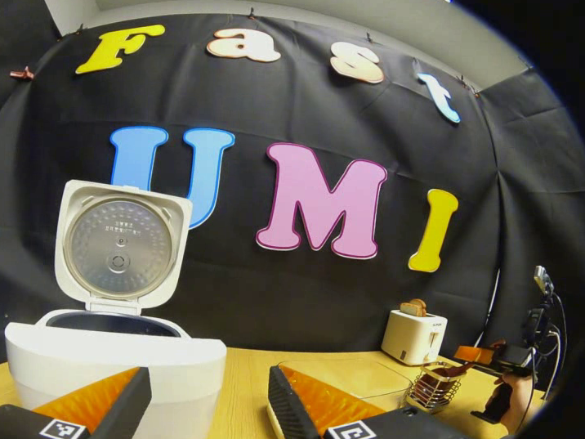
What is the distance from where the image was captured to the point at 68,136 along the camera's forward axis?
538 millimetres

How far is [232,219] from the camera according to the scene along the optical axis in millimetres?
651

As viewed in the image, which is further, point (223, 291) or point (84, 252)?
point (223, 291)

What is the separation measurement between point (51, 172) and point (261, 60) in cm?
76.4

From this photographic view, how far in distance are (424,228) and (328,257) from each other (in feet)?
1.22

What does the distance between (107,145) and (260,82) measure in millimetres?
489

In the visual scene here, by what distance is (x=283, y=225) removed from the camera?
2.232 ft

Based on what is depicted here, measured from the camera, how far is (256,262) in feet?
2.20

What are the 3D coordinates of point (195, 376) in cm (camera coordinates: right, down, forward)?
(-7.9, 16.2, 18.6)

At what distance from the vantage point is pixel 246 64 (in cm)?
68.0

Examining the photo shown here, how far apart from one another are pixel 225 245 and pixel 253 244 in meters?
0.07

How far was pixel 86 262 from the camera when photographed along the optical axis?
36.2 cm

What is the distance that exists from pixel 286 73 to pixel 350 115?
239mm

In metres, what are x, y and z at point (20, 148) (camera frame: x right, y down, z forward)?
(-0.842, -0.328, 0.480)

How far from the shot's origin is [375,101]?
2.496 feet

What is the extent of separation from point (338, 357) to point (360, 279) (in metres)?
0.30

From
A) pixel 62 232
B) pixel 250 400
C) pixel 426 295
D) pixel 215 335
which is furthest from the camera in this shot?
pixel 426 295

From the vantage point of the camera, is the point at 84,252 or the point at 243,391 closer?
the point at 84,252

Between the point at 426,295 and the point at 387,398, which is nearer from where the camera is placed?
the point at 387,398

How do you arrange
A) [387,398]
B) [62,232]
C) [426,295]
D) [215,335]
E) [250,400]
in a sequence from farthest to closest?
1. [426,295]
2. [215,335]
3. [387,398]
4. [250,400]
5. [62,232]

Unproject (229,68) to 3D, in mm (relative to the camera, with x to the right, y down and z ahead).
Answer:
(-145, -532, 665)

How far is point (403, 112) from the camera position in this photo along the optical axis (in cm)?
78.6

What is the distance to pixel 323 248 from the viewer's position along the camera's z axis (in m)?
0.72
